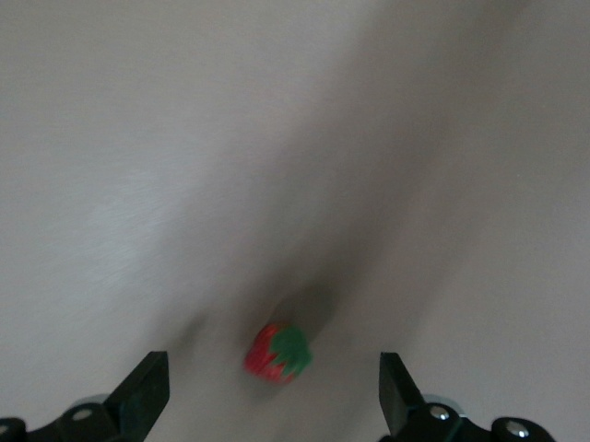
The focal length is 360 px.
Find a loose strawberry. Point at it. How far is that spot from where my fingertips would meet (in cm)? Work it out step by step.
Where the fingertips would meet: pixel (275, 359), depth ≈ 16.4 cm
Loose strawberry: pixel (277, 352), depth ≈ 19.1 cm
Forward = object depth - fingertip depth = 19.1 - 16.4 = 2.7 cm
Right of the fingertips ≈ -0.1 cm
Down from the fingertips ≈ 0.6 cm
Total distance = √(forward² + right² + down²) = √(2.7² + (-0.1)² + 0.6²) = 2.8 cm
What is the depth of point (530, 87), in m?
0.25
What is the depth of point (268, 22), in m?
0.21
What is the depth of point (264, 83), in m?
0.21
